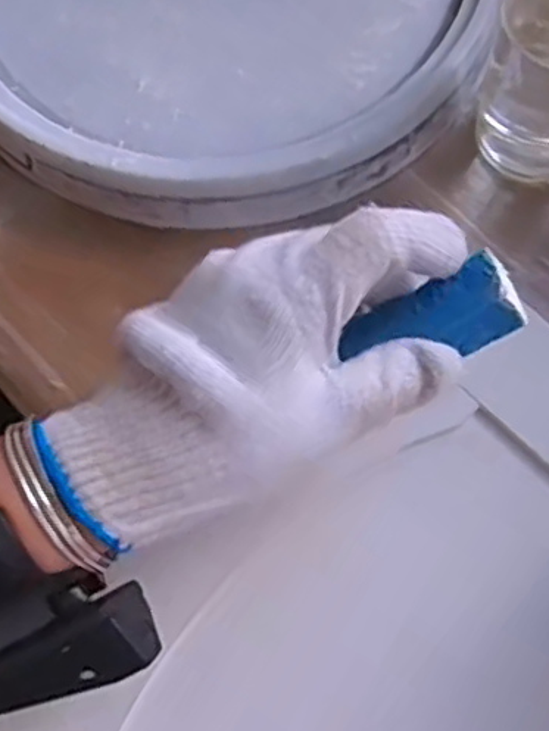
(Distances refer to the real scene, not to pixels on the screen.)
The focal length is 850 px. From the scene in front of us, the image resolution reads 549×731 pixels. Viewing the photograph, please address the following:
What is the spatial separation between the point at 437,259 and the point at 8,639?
191 mm

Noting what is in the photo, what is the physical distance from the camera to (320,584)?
14.14 inches

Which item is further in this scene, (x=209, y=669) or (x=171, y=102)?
(x=171, y=102)

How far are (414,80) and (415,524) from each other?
211 millimetres

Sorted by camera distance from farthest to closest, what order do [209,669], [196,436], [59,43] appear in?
[59,43] > [209,669] > [196,436]

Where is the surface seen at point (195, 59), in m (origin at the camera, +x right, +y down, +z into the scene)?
(-0.039, -0.152, 0.432)

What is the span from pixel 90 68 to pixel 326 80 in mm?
115

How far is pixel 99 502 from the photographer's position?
27.0cm

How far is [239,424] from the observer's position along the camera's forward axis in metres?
0.27

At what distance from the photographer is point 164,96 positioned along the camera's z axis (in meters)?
0.43

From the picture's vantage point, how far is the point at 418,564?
356mm

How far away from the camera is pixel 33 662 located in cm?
29.4

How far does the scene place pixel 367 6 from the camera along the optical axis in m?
0.43

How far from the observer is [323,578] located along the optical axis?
1.180 ft

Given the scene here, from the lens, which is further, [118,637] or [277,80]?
[277,80]

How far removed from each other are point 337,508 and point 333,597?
3.7 cm

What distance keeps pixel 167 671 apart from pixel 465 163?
0.911ft

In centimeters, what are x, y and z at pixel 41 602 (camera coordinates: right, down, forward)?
(-7.7, 8.0, 29.7)

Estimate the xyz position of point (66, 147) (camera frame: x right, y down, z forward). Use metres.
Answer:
(-0.093, -0.099, 0.403)

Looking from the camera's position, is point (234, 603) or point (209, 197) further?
point (209, 197)

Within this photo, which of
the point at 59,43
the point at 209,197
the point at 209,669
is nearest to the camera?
the point at 209,669

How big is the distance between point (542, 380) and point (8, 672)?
24.0 cm

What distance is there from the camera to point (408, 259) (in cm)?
27.9
